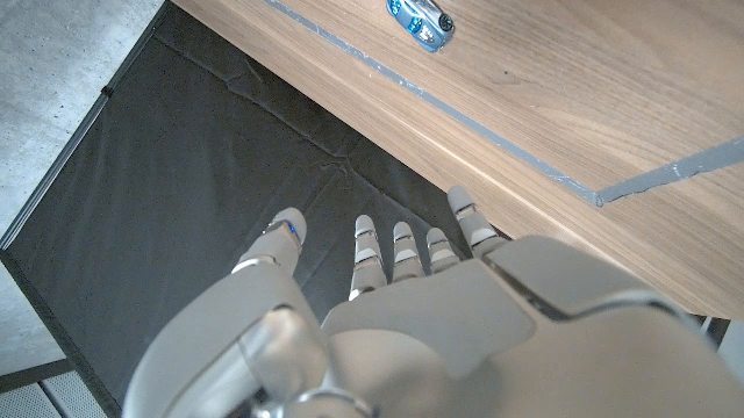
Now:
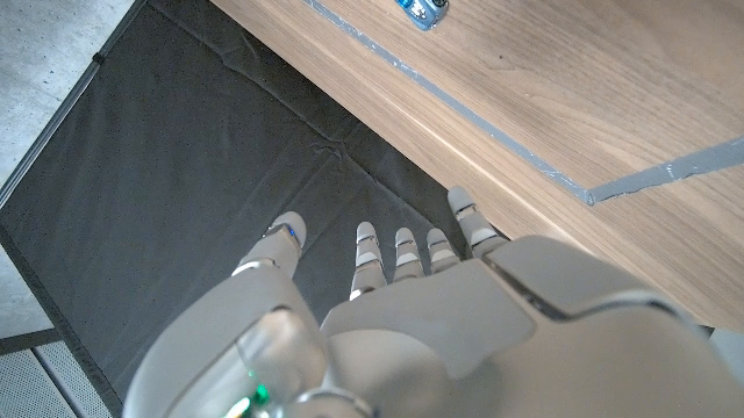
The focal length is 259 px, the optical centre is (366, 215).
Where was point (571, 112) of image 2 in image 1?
[576, 120]
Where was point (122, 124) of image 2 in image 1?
[131, 153]
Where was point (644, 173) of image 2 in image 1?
[651, 173]
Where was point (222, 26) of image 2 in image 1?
[226, 53]
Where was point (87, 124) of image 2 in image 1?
[97, 155]
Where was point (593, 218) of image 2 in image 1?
[603, 219]
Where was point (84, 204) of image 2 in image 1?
[95, 233]
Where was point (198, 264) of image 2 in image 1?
[210, 285]
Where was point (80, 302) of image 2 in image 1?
[93, 331]
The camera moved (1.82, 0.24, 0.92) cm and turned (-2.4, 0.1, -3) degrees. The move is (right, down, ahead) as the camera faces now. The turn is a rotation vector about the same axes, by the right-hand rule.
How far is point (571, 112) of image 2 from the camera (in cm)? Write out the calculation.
Same point in image 1: (576, 120)
Lens distortion: small, but non-square pixels can throw off triangulation
Estimated depth ≈ 21.7 cm
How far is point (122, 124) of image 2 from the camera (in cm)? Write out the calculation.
Same point in image 1: (131, 153)
Lens distortion: small, but non-square pixels can throw off triangulation
Estimated depth ≈ 74.6 cm
